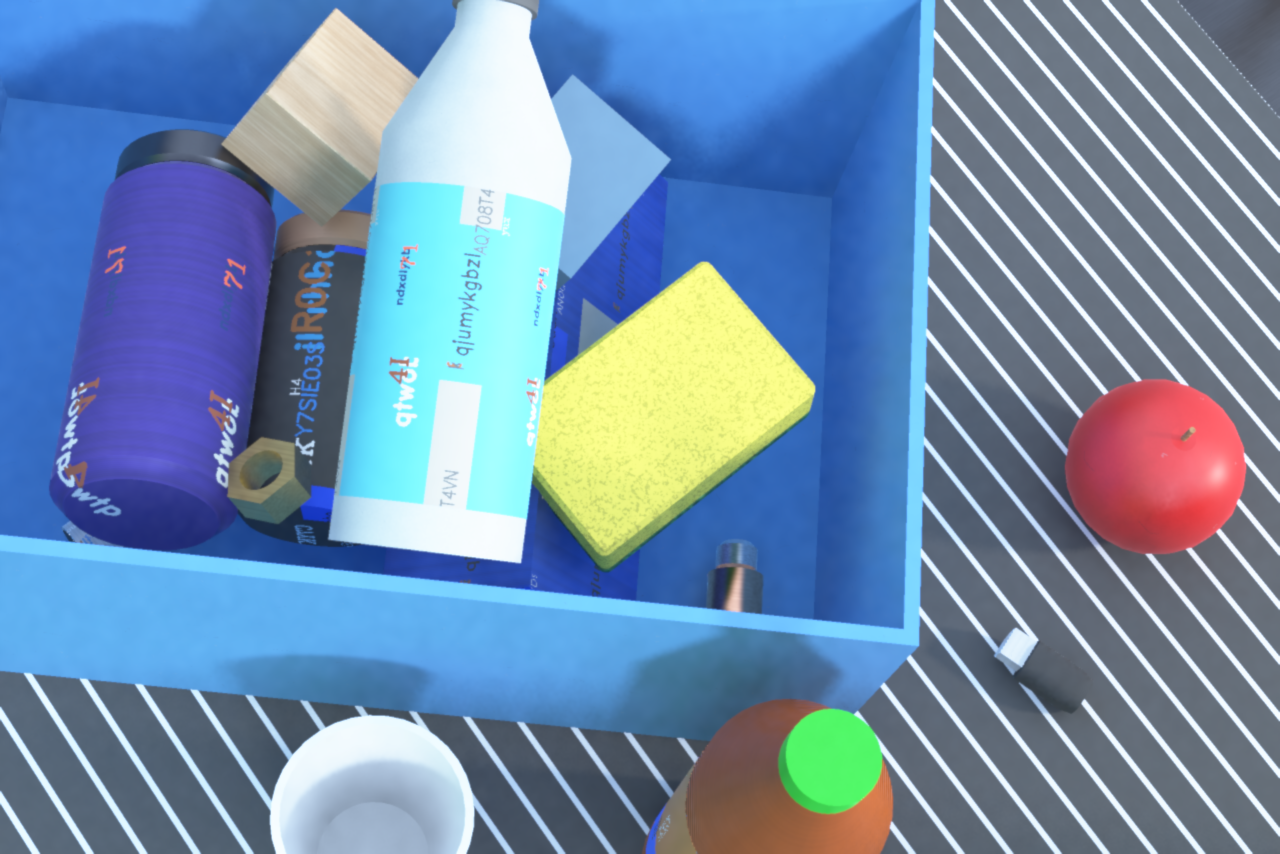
<question>Estimate the distance from the camera to pixel (399, 282).</question>
<answer>Its depth is about 693 millimetres.</answer>
<question>what is distance of pixel (750, 132) to the camera</question>
<answer>900 millimetres.</answer>
<question>how far away is the plug at pixel (735, 579) from the camera in this shot</question>
<answer>The depth is 855 millimetres.</answer>
<question>How much distance separates the camera from the bottle at pixel (781, 787)?</question>
<answer>Maybe 657 millimetres.</answer>
